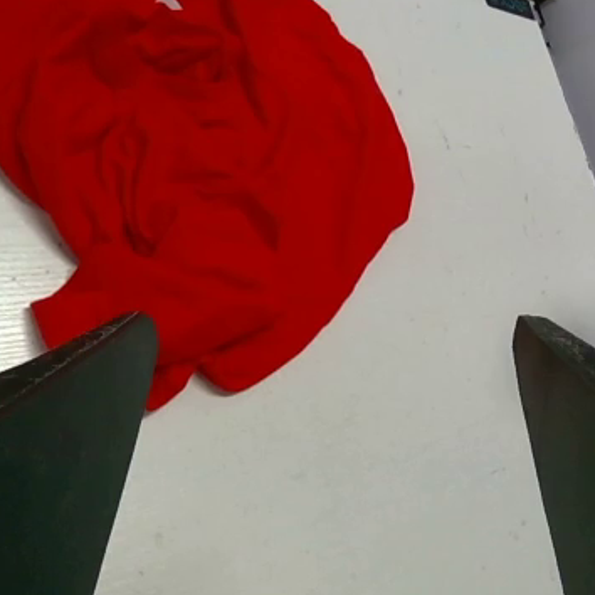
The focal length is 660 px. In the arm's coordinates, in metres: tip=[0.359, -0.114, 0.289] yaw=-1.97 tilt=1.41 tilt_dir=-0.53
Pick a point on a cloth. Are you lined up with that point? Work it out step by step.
Cloth: at (150, 73)
Going straight down, the gripper lands at: (13, 473)
Offset right in the picture ~ 0.021 m
Offset up in the picture ~ 0.263 m
Picture right, in the arm's axes = (cos(yaw), sin(yaw)) = (cos(-1.97), sin(-1.97)) = (-0.389, -0.921)
Picture up, in the arm's axes = (-sin(yaw), cos(yaw)) = (0.921, -0.389)
Move = offset right * picture right + offset up * picture up = 0.021 * (-0.389, -0.921) + 0.263 * (0.921, -0.389) = (0.234, -0.122) m
New position = tip + move = (0.359, -0.114) + (0.234, -0.122) = (0.593, -0.236) m
Distance to move = sqrt(0.234**2 + (-0.122)**2) = 0.264 m
Lined up (within 0.02 m)? 0.264 >= 0.02, so no
